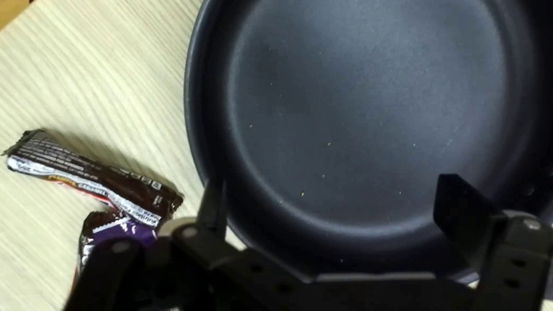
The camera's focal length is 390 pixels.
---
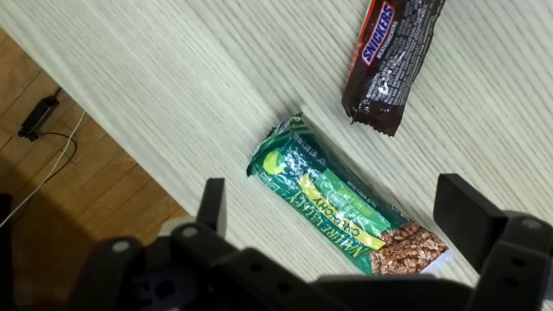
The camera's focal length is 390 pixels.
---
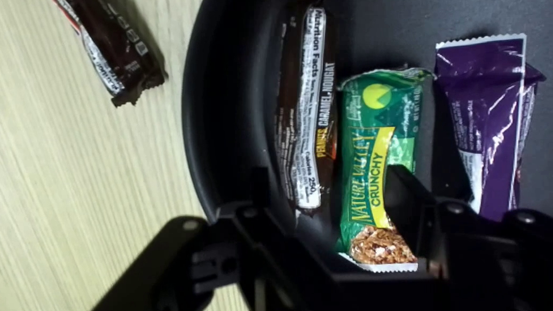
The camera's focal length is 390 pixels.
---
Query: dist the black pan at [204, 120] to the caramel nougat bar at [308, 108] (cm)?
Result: My estimate is 5.7 centimetres.
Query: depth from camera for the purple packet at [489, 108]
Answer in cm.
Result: Approximately 19.8 centimetres.
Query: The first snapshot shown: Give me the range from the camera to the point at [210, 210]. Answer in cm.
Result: Estimated at 13.0 centimetres.
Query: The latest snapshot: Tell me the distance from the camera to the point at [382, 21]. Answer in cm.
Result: The point at [382, 21] sits about 21.4 centimetres away.
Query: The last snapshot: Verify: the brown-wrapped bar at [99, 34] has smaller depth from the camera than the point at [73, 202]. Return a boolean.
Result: true
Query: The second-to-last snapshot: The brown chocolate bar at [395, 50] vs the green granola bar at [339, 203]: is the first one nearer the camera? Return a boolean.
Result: true
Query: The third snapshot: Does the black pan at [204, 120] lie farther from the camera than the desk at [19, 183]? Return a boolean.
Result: false
